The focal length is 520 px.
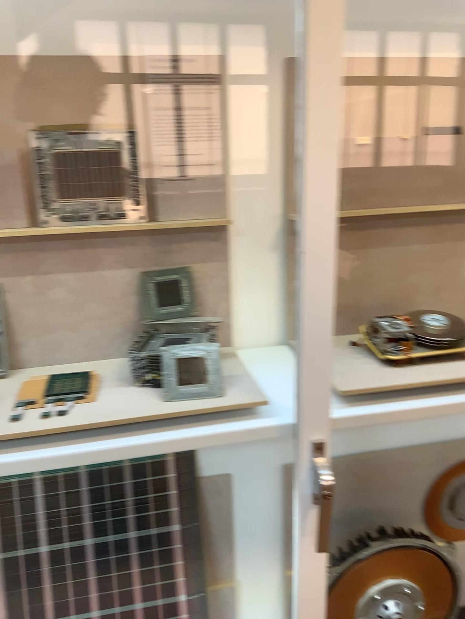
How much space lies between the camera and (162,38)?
100 centimetres

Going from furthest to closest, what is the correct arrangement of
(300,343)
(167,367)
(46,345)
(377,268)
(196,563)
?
(196,563), (377,268), (46,345), (167,367), (300,343)

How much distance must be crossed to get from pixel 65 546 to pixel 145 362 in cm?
53

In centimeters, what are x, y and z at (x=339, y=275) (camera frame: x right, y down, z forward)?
(24, -6, 117)

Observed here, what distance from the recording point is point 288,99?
1.06 m

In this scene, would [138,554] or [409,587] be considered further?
[409,587]

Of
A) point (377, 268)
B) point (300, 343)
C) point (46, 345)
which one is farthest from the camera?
point (377, 268)

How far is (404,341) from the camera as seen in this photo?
3.42 ft

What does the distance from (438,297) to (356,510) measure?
2.05ft

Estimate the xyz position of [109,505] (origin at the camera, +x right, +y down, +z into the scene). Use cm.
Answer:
(-29, 47, 121)

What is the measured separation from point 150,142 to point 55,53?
0.24 m

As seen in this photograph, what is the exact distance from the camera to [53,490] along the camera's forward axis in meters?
1.18

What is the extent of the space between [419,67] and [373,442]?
3.03ft

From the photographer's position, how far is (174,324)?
41.9 inches

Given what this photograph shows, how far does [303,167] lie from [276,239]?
0.44m

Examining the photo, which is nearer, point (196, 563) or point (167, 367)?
point (167, 367)

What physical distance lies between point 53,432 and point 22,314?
32cm

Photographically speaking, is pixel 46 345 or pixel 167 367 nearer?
pixel 167 367

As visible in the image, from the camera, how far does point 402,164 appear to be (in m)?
1.14

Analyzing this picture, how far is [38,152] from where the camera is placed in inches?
36.9

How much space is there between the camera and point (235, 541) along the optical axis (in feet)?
4.50

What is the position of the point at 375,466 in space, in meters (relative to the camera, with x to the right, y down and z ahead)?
(0.39, 0.44, 1.39)

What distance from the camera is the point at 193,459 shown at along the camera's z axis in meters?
1.27
